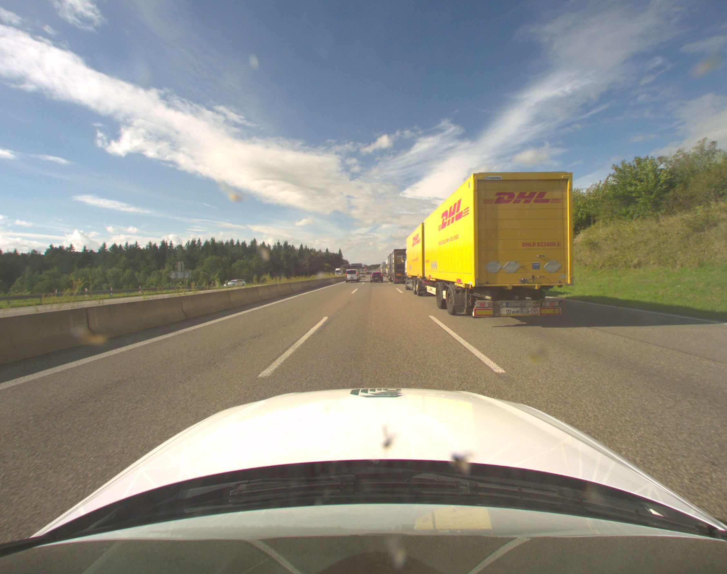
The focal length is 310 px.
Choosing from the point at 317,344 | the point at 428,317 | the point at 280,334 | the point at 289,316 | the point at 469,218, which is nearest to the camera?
the point at 317,344

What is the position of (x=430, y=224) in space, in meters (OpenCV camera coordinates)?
(3.07, -2.82, 13.94)

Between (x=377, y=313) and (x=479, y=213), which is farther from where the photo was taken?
(x=377, y=313)

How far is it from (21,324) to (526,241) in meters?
11.0

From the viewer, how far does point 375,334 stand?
7548 mm

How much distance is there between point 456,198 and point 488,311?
3510mm

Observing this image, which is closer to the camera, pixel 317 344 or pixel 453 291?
pixel 317 344

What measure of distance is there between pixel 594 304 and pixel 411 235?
11496 millimetres

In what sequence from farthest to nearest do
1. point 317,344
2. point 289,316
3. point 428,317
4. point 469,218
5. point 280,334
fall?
point 289,316 > point 428,317 > point 469,218 > point 280,334 > point 317,344

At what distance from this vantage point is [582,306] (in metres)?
12.4

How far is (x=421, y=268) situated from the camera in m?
17.0

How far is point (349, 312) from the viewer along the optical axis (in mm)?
11995

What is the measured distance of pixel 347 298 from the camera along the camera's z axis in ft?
58.8

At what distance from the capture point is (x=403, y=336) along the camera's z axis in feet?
23.9

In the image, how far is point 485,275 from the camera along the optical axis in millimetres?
7975

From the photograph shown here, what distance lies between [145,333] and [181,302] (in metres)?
2.97

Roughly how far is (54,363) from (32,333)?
1.49m

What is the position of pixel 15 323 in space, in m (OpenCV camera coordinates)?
(-6.50, 0.66, 6.09)

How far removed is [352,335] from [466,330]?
9.58ft

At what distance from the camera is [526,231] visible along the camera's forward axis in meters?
7.87

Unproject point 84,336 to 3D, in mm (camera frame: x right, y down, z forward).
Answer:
(-6259, 1096, 7303)

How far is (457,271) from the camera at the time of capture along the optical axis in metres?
9.35

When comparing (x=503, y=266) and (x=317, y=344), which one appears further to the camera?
(x=503, y=266)
